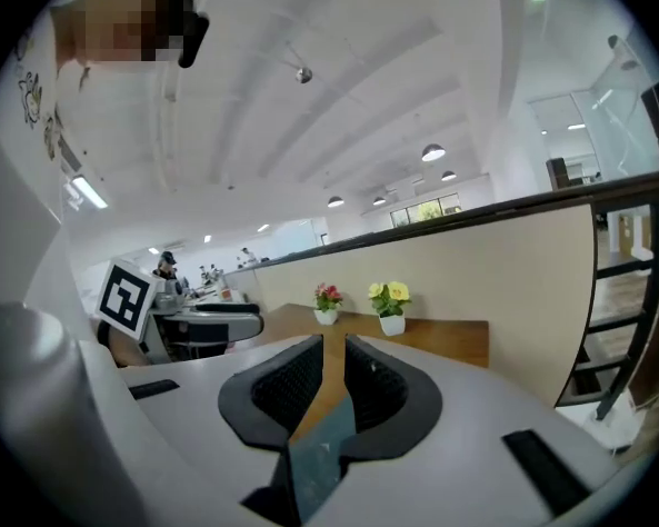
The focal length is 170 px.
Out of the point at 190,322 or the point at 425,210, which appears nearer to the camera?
the point at 190,322

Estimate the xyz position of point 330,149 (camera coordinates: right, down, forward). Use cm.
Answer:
(1.6, -287.3, 369.9)

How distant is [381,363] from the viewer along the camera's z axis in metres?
0.073

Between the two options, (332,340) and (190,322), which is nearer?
(190,322)

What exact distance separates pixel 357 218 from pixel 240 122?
433.6 centimetres

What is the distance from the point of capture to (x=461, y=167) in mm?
3658

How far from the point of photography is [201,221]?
3.766 m

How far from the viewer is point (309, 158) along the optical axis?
388.0 cm

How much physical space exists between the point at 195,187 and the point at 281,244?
2.960m

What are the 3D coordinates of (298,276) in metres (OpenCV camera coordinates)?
(-0.167, 0.070, 0.894)

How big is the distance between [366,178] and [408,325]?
5.621 meters

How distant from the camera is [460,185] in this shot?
3.845 meters

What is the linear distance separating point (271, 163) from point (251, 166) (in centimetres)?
50.7

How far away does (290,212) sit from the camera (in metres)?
4.823

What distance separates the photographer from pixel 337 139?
3386 mm

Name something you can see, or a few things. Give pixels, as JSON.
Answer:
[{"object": "notebook", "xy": [317, 459]}]

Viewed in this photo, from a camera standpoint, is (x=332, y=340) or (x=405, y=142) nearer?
(x=332, y=340)

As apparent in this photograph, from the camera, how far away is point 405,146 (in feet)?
12.227
